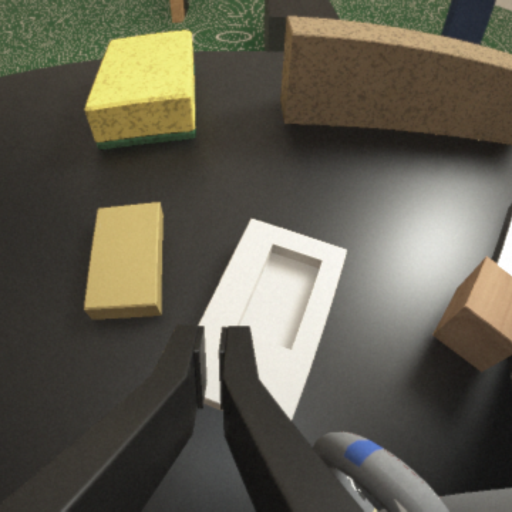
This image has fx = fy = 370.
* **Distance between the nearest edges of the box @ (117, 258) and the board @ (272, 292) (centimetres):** 2
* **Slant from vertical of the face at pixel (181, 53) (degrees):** 88
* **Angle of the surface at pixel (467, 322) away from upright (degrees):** 0
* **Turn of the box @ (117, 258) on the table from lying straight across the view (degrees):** 83
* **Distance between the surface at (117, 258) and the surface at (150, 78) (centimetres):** 13
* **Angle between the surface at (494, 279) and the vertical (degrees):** 90
